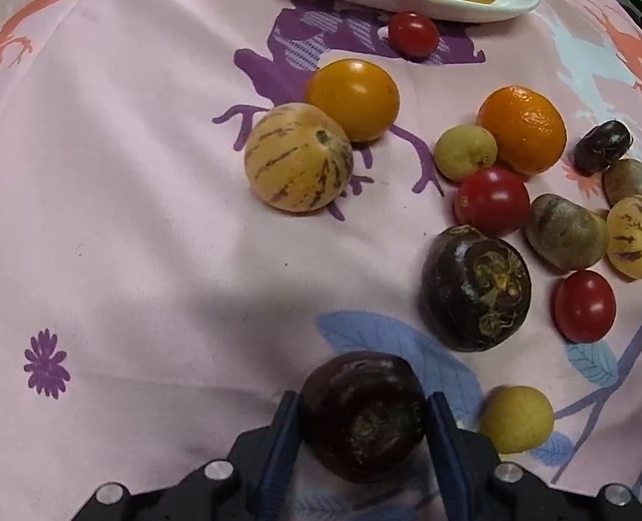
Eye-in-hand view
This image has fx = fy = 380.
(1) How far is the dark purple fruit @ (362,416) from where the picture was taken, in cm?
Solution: approximately 10cm
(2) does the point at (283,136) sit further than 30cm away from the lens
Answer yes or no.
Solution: no
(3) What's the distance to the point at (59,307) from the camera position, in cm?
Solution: approximately 13cm
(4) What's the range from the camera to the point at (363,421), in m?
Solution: approximately 0.10m
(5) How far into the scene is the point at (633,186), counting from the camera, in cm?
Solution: approximately 16cm
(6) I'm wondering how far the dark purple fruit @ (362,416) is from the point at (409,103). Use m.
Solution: approximately 0.16m
